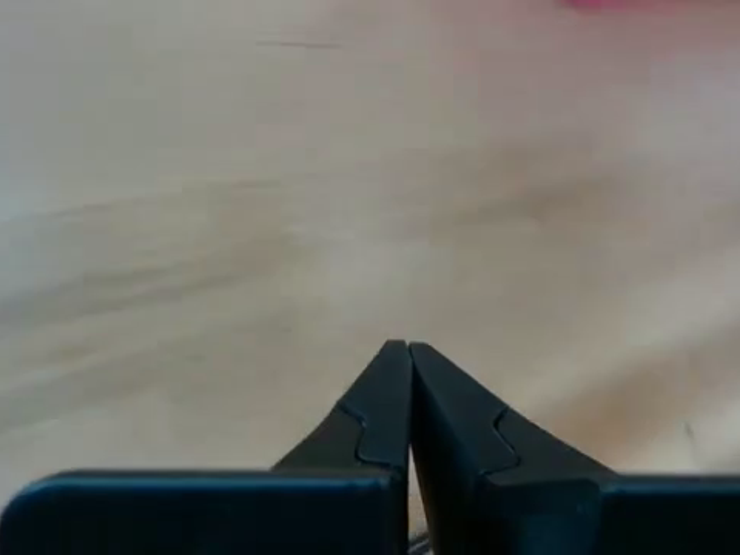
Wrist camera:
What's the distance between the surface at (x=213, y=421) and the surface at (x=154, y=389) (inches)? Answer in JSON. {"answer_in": 0.7}
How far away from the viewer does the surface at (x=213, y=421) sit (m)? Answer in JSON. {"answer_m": 0.127}
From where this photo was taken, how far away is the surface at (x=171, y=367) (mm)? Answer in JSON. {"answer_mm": 121}
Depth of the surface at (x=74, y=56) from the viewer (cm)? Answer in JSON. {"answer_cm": 10.5}
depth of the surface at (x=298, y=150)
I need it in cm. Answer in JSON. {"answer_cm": 12.9}
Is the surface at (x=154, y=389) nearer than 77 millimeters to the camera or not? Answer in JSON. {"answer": false}
